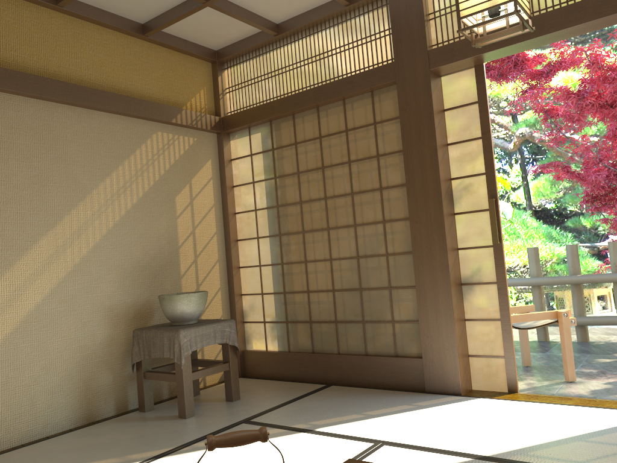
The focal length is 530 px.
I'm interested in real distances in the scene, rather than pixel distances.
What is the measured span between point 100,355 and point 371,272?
6.75 ft

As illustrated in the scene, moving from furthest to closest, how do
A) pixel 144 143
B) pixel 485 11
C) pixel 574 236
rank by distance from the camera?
1. pixel 574 236
2. pixel 144 143
3. pixel 485 11

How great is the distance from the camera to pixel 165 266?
14.2 feet

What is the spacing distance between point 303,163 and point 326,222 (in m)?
0.55

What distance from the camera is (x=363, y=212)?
4124mm

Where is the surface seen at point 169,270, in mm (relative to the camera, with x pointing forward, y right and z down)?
(4358, -1138, 322)

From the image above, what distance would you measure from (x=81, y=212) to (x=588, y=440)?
3401 mm

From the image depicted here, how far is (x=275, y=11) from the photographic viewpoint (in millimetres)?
4292

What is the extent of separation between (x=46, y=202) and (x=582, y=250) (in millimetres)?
8129

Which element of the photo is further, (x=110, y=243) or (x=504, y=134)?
(x=504, y=134)

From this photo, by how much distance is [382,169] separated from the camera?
4020mm

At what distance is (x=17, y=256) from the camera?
3413 millimetres

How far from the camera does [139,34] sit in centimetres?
428

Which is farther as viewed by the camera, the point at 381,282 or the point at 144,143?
the point at 144,143

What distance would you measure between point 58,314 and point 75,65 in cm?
178

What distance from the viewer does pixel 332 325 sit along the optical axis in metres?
4.30

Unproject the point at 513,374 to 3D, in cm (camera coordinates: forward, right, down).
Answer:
(356, 136, 95)

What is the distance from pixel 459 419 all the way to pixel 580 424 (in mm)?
622

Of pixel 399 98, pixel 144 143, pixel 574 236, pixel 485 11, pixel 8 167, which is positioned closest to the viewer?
pixel 485 11

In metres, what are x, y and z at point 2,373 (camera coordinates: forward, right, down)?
(3.27, -1.88, 0.87)

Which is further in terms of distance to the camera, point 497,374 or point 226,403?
point 226,403

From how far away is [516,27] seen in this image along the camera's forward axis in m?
2.05

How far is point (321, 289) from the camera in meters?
4.36
